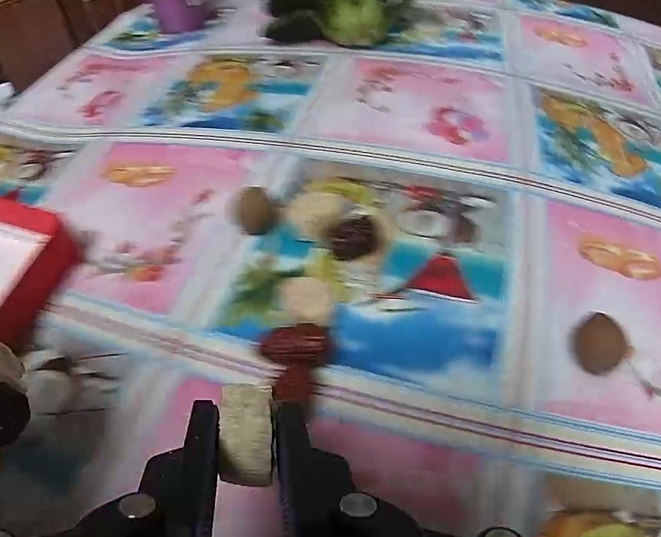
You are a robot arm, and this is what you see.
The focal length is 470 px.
Query: At what distance from the camera does the spot at pixel (495,241) appear?
Result: 227 millimetres.
Query: In the actual world, the spot at pixel (322,217) is how far from the spot at pixel (242,206)?
Result: 41 millimetres.
Query: How much distance separates the camera from the spot at pixel (419,278)?
Result: 214 millimetres.
Query: which of the spot at pixel (322,217) and the spot at pixel (353,414) does the camera see from farther away
Result: The spot at pixel (322,217).
Query: Camera-to-spot at pixel (236,364) range?
Result: 188 millimetres.
